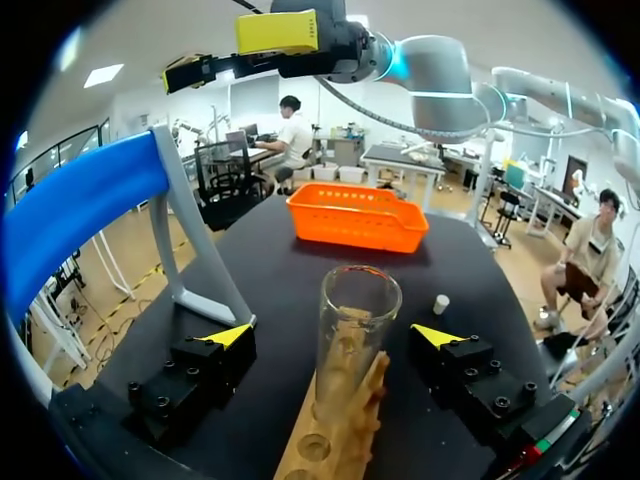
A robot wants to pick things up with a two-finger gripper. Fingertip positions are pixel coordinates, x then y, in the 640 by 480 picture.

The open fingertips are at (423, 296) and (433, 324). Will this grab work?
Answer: No

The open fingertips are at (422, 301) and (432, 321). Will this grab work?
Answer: No

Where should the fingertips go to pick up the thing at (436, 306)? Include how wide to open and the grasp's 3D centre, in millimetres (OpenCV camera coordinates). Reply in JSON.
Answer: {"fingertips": [[427, 303], [449, 314]], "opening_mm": 42, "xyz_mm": [172, 94, 296]}

